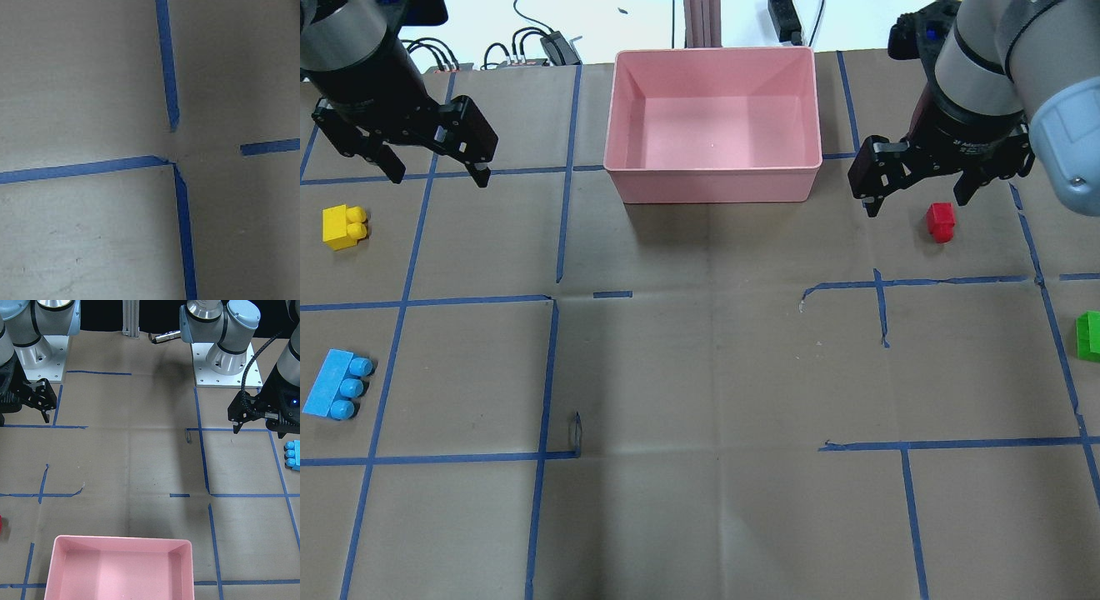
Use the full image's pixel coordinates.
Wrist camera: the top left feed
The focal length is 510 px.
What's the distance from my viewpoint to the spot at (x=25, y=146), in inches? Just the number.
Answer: 17.8
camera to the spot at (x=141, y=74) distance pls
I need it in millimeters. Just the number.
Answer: 446
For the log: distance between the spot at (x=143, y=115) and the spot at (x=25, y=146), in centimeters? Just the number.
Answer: 10.8
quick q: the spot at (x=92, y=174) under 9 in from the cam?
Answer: nope
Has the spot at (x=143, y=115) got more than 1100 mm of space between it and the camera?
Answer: nope
